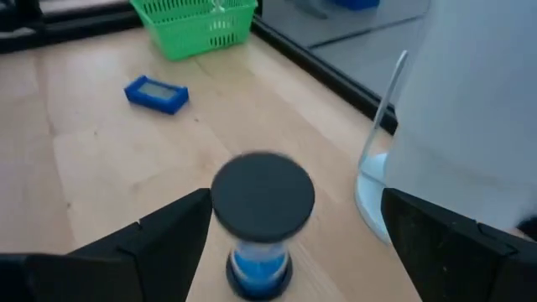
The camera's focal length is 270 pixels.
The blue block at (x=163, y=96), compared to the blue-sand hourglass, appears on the left side in the image.
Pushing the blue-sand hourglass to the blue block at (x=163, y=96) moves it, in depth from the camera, farther
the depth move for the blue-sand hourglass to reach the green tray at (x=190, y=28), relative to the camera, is farther
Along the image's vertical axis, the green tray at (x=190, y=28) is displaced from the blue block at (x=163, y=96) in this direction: up.
